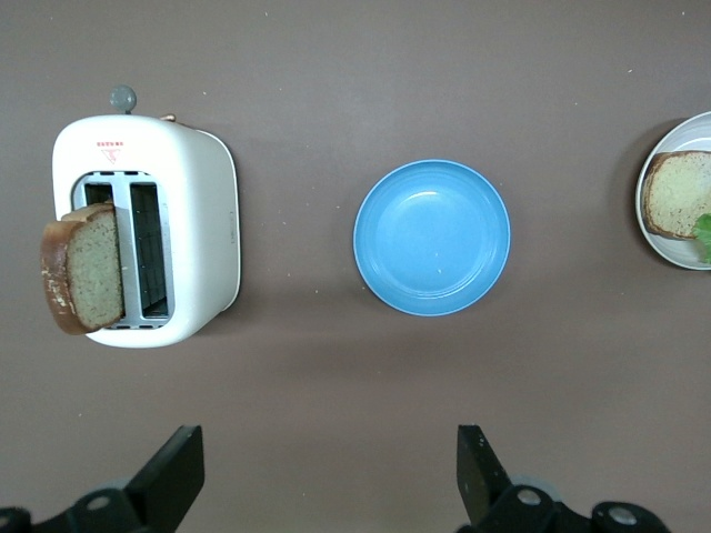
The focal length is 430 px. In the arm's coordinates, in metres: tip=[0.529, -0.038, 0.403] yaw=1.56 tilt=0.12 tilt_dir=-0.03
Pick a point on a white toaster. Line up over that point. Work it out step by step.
White toaster: at (167, 172)
Going straight down, the gripper lands at: (351, 252)
Gap right in the image ≈ -0.162 m
Gap up in the image ≈ 0.104 m
Image right, in the arm's axes = (cos(yaw), sin(yaw)) = (cos(1.56), sin(1.56)) = (0.011, 1.000)
Image up, in the arm's axes = (-sin(yaw), cos(yaw)) = (-1.000, 0.011)
Move = gap right × image right + gap up × image up = -0.162 × (0.011, 1.000) + 0.104 × (-1.000, 0.011) = (-0.106, -0.161) m
New position = tip + move = (0.529, -0.038) + (-0.106, -0.161) = (0.423, -0.199) m
Length of the move = √((-0.106)² + (-0.161)²) = 0.193 m
Lined up before the move (within 0.02 m)? 0.193 ≥ 0.02, so no
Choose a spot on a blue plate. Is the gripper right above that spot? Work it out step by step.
Blue plate: at (433, 230)
Going straight down, the gripper lands at: (351, 252)
Gap right in the image ≈ 0.107 m
Gap up in the image ≈ 0.027 m
Image right, in the arm's axes = (cos(yaw), sin(yaw)) = (cos(1.56), sin(1.56)) = (0.011, 1.000)
Image up, in the arm's axes = (-sin(yaw), cos(yaw)) = (-1.000, 0.011)
Move = gap right × image right + gap up × image up = 0.107 × (0.011, 1.000) + 0.027 × (-1.000, 0.011) = (-0.026, 0.107) m
New position = tip + move = (0.529, -0.038) + (-0.026, 0.107) = (0.503, 0.069) m
Length of the move = √((-0.026)² + 0.107²) = 0.110 m
Lined up (within 0.02 m)? 0.110 ≥ 0.02, so no
